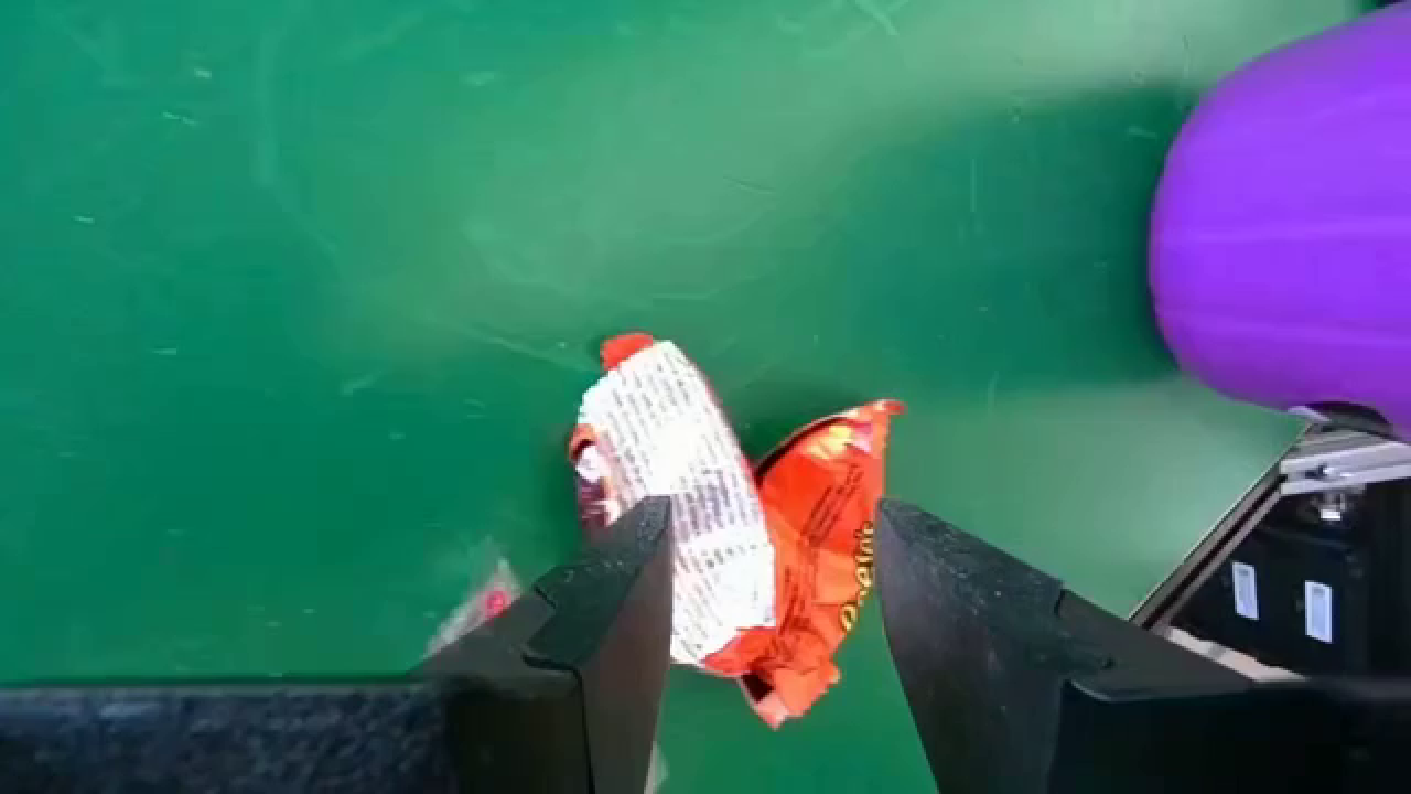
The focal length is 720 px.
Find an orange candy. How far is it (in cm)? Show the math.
Pixel: (827, 541)
Edges: (762, 717), (845, 410)
Size in pixels = sqrt((845 - 762)^2 + (717 - 410)^2) = 318 px
True size: about 6.9 cm
Distance = focal length * true size / size in pixels = 720 * 6.9 / 318 = 15.6 cm
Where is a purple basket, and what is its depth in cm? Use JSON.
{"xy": [1301, 210], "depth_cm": 18.8}
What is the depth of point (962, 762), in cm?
7.8
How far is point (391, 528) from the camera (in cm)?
12.6
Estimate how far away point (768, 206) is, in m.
0.157
